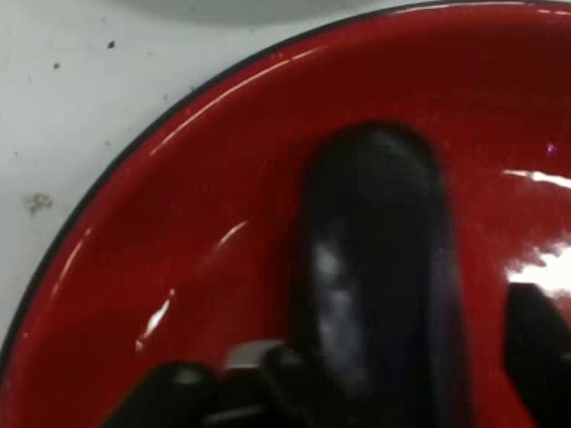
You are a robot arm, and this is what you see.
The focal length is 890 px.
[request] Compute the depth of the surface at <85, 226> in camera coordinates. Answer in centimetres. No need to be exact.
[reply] 22
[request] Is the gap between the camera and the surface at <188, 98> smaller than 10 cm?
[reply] No.
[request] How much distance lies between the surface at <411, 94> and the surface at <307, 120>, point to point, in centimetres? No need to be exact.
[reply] 3
